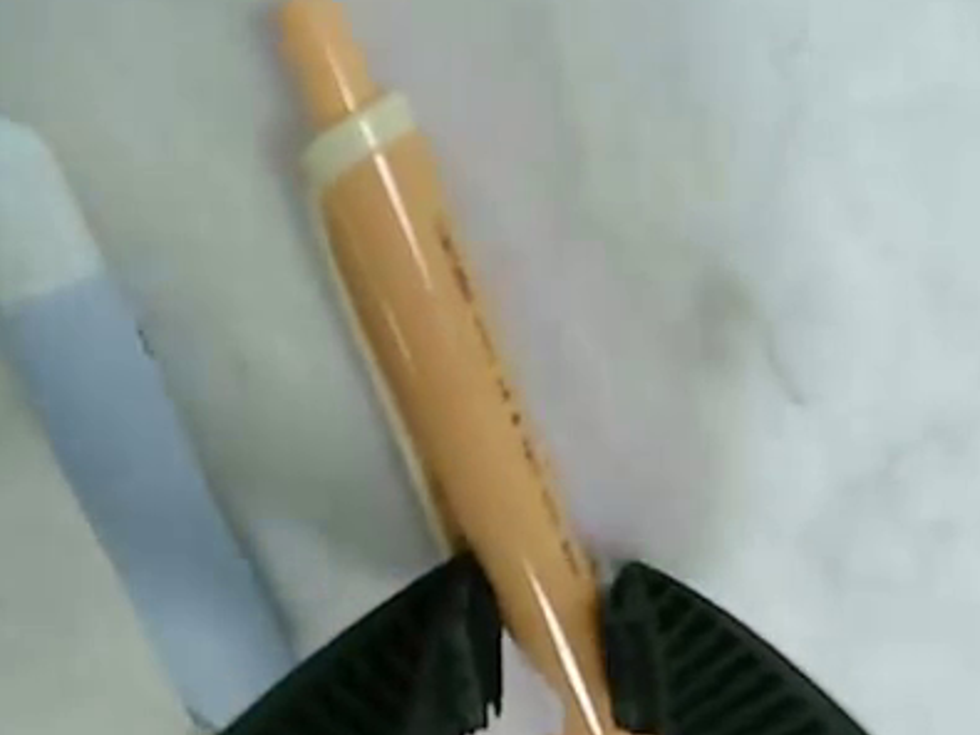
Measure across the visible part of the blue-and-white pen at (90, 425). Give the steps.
Physical size ≈ 1.3 cm
Endpoints: (50, 446), (165, 388)
Apparent size = √((165 - 50)² + (446 - 388)²) = 129 px
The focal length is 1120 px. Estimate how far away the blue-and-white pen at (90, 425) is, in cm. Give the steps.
Depth = focal length × physical size / apparent size = 1120 × 1.3 / 129 = 11.3 cm
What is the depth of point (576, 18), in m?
0.106
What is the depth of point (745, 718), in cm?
10.1
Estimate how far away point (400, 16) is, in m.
0.107
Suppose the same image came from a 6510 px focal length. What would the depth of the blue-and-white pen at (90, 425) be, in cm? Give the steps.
Depth = focal length × physical size / apparent size = 6510 × 1.3 / 129 = 65.6 cm
